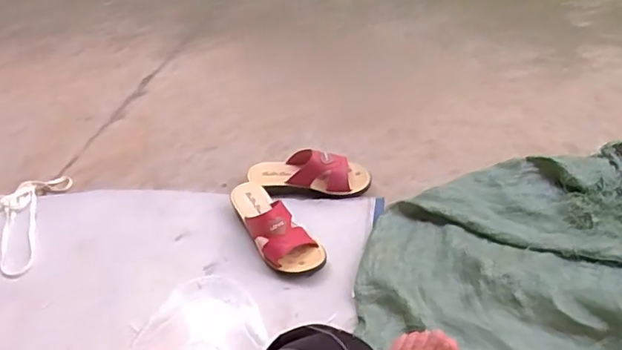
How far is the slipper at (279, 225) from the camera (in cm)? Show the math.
Edges: (235, 187), (312, 272)
Physical size parallel to the image plane ≈ 20.0 cm
Size in the image = sqrt((312 - 235)^2 + (272 - 187)^2) = 115 px
Focal length ≈ 550 px
Distance = focal length * physical size / size in the image = 550 * 20.0 / 115 = 95.7 cm
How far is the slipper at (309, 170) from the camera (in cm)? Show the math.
Edges: (248, 170), (371, 178)
Physical size parallel to the image plane ≈ 23.6 cm
Size in the image = sqrt((371 - 248)^2 + (178 - 170)^2) = 123 px
Distance = focal length * physical size / size in the image = 550 * 23.6 / 123 = 105.5 cm
